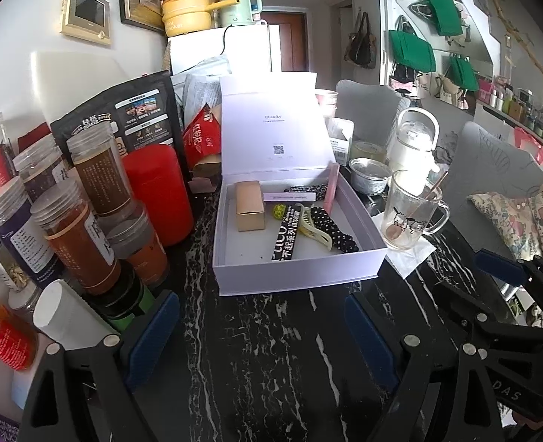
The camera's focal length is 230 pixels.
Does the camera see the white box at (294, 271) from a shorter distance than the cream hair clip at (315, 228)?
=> yep
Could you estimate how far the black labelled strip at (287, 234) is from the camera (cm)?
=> It's 32.8 cm away.
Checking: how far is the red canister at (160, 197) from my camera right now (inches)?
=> Estimated at 11.8 in.
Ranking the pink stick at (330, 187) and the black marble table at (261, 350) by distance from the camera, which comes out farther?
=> I'd go with the pink stick.
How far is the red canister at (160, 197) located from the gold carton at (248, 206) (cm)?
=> approx 14.0 cm
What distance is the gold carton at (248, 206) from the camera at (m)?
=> 0.367 m, roughly.
